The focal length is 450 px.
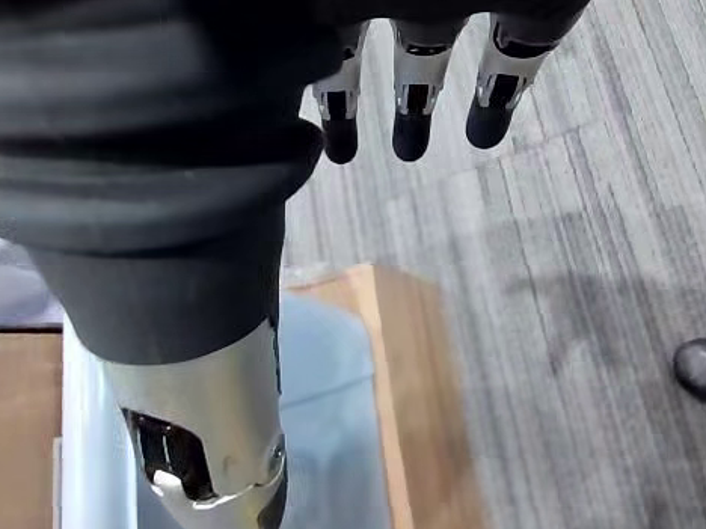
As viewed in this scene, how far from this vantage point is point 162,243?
5.9 cm

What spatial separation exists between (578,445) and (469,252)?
0.856 ft

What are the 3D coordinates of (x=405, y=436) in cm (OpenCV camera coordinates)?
(5.2, 17.3, 46.7)

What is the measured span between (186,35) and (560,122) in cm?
63.5

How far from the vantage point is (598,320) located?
53.9 centimetres

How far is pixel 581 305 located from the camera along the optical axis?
1.801 ft

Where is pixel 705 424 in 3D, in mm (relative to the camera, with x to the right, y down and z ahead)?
(360, 163, 479)

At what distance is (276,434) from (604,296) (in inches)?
20.79

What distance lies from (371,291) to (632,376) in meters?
0.304

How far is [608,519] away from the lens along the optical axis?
50.8 centimetres

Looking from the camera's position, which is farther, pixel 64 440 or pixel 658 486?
pixel 658 486

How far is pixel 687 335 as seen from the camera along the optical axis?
49.8 centimetres

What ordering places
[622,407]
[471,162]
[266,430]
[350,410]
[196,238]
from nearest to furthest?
1. [196,238]
2. [266,430]
3. [350,410]
4. [622,407]
5. [471,162]

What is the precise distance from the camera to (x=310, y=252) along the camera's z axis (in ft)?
2.510

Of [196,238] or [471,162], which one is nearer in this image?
[196,238]

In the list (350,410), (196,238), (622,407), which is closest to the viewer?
(196,238)

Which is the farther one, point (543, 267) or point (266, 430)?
point (543, 267)

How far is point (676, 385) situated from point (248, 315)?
563 mm

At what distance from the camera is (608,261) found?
0.542 meters

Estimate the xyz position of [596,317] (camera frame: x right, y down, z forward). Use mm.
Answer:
(282, 60, 540)

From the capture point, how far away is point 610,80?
570 millimetres

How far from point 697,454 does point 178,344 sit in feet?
1.909

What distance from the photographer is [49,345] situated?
20.9cm
